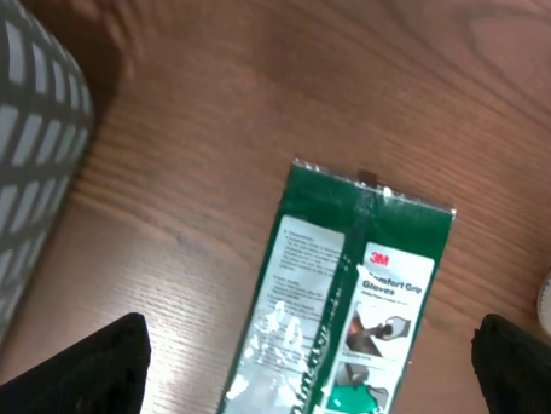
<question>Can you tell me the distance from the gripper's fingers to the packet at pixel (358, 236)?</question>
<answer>roughly 21.8cm</answer>
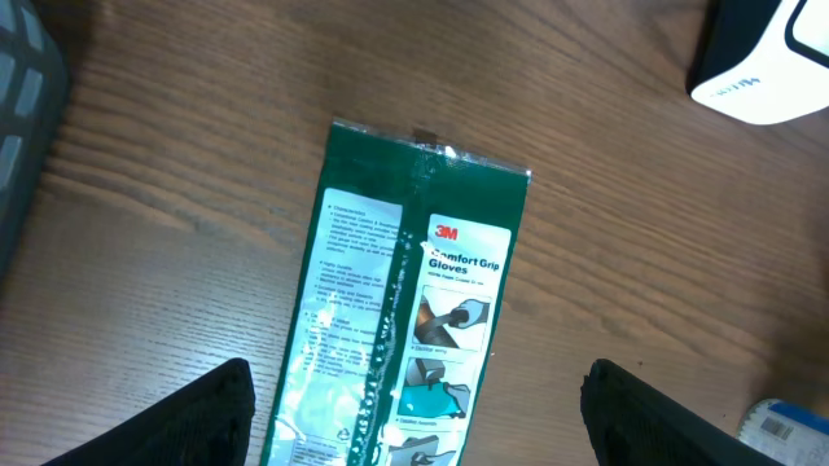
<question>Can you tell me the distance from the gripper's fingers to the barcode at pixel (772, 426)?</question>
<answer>roughly 42.4cm</answer>
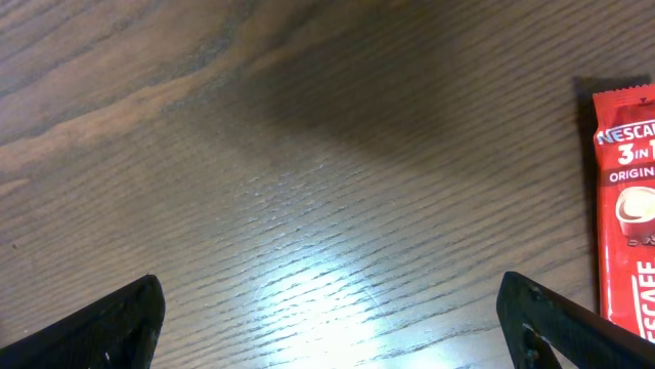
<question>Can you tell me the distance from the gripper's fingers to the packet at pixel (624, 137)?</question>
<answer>roughly 14.6cm</answer>
